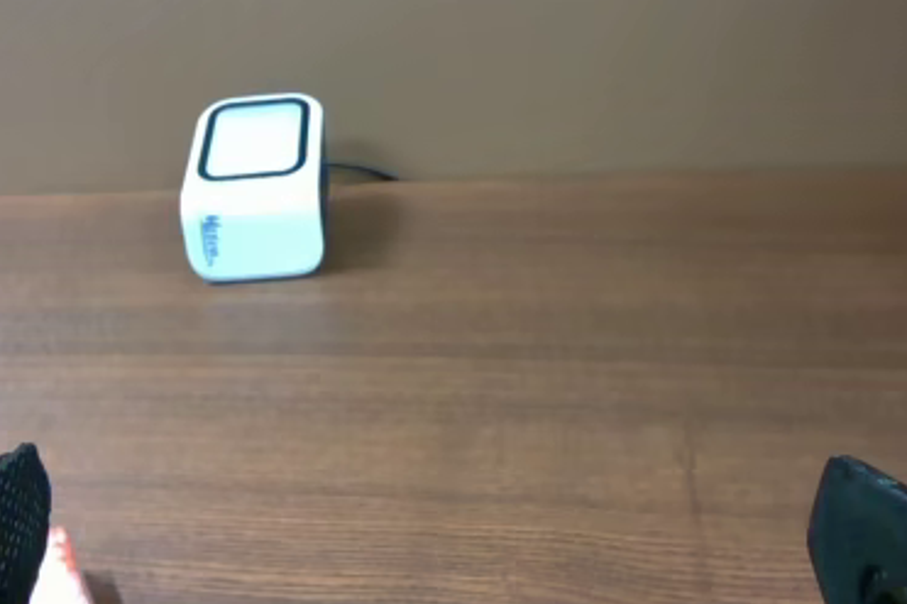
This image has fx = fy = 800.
the white barcode scanner lateral displacement from the gripper axis - Left: 4 inches
the white barcode scanner axial distance ahead of gripper - 15 inches
